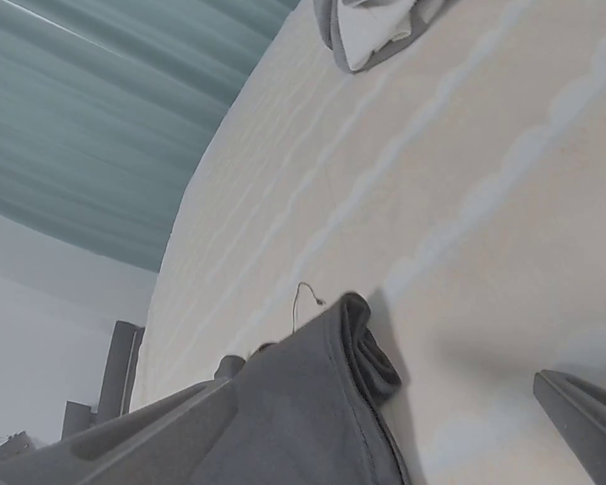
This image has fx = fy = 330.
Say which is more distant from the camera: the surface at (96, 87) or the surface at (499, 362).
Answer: surface at (96, 87)
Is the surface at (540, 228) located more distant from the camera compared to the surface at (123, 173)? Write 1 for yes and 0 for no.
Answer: 0
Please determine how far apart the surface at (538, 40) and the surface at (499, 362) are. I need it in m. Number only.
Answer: 0.149
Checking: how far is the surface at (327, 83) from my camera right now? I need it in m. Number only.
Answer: 0.345
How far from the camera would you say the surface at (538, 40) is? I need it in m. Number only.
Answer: 0.113
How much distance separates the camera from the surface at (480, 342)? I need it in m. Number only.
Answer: 0.107
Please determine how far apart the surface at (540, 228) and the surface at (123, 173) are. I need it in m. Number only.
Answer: 2.223
